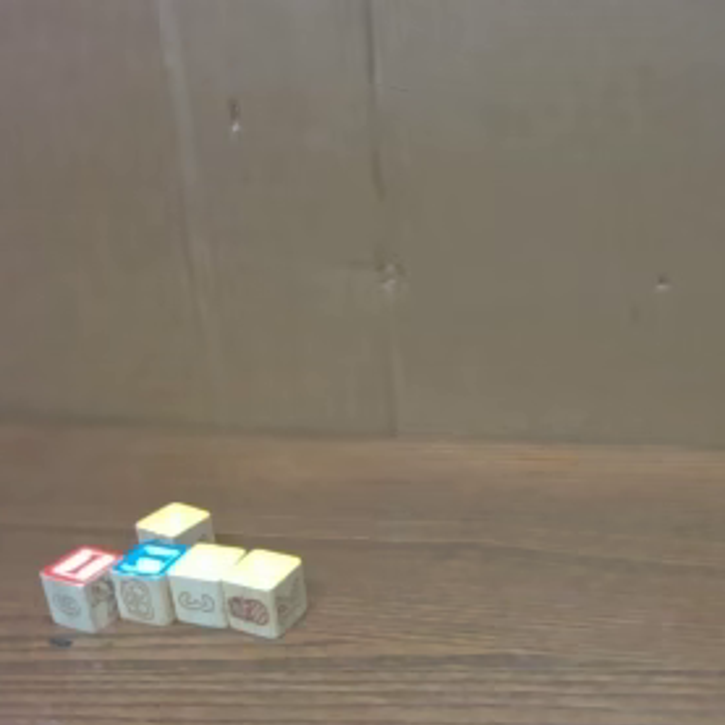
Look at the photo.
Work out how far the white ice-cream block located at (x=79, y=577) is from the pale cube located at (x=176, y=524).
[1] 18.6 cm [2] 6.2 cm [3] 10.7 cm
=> [2]
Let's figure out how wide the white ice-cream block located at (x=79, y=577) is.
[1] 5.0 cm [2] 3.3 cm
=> [2]
